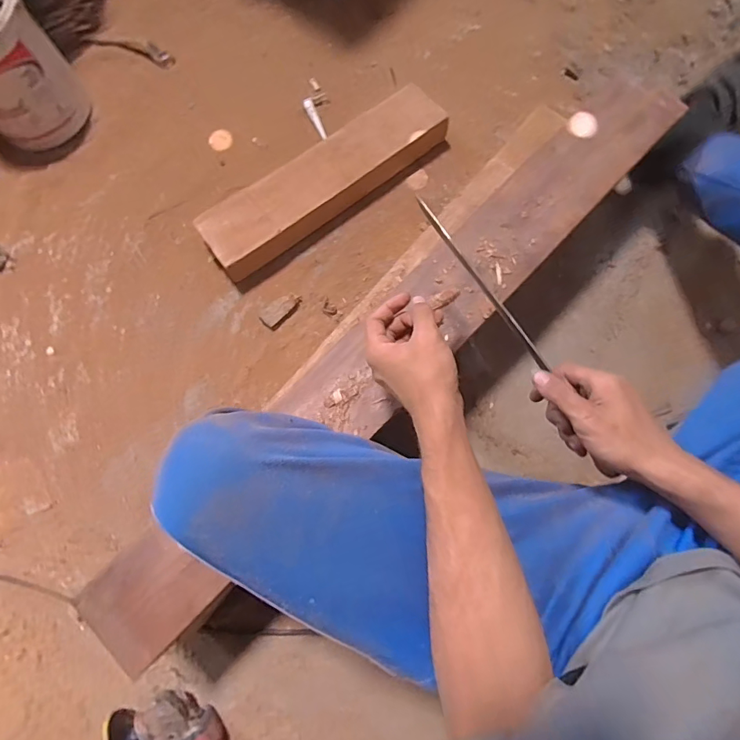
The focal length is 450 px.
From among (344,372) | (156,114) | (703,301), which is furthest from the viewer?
(156,114)

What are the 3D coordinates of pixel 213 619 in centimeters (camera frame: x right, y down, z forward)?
(-22.4, 35.7, 64.6)

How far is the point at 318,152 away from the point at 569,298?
19.95 inches

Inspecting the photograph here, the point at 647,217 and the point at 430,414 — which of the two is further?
the point at 647,217

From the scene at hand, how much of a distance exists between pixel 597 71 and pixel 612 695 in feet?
3.514

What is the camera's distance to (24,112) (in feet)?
2.619

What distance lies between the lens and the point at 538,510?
16.61 inches

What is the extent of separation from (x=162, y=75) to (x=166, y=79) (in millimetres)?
10

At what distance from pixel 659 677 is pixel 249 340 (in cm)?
66.9

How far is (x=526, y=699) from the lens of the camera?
0.290m

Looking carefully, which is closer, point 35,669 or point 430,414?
point 430,414

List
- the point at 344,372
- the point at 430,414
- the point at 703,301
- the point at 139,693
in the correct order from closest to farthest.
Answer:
1. the point at 430,414
2. the point at 344,372
3. the point at 139,693
4. the point at 703,301

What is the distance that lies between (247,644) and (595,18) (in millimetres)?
1356

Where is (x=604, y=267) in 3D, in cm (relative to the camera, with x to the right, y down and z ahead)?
(41.1, -18.0, 78.8)

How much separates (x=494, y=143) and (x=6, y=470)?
1038 millimetres

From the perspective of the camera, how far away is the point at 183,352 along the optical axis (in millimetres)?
757

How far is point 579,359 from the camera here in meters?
0.764

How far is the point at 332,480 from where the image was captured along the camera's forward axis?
1.124 ft

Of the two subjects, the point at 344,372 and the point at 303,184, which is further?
the point at 303,184

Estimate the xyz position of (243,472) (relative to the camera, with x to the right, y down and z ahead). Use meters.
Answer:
(-0.089, 0.072, 0.315)

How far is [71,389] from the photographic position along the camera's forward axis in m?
0.745

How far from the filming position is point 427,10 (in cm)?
96.4

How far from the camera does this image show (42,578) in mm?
696
